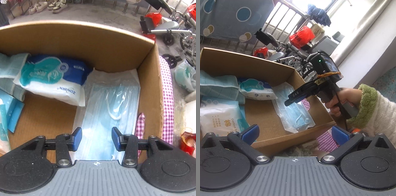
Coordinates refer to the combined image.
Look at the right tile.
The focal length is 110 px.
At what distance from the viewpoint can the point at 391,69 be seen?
1052 millimetres

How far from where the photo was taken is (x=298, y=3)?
1.304 meters

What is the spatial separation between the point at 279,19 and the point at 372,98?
1.672 metres

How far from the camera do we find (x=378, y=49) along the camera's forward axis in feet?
2.455

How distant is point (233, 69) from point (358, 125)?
1.274 ft

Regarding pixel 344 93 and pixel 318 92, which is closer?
pixel 344 93

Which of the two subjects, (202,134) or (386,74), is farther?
(386,74)

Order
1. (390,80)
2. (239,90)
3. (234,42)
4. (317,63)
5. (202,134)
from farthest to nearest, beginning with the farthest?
1. (234,42)
2. (390,80)
3. (239,90)
4. (317,63)
5. (202,134)

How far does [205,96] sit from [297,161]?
0.905 ft

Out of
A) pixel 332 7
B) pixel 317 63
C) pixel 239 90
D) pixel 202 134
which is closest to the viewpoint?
pixel 202 134

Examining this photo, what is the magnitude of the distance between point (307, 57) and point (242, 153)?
3.979 ft

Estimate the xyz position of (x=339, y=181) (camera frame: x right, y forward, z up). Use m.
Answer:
(0.020, 0.040, -0.039)

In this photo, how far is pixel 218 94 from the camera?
9.14 inches

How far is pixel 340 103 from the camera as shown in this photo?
0.892ft

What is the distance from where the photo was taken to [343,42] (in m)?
1.009

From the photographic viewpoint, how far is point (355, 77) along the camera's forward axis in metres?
0.923

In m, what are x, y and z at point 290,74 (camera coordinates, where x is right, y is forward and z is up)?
(-0.029, 0.459, 0.098)

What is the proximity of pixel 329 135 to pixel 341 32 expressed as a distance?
168.0cm

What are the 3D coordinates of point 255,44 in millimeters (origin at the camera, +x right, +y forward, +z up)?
(-637, 1502, 809)

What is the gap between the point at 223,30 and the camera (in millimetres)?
1034

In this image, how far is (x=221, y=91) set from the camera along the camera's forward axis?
0.238 meters

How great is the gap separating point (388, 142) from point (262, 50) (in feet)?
4.784

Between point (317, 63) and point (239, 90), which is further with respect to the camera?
point (239, 90)
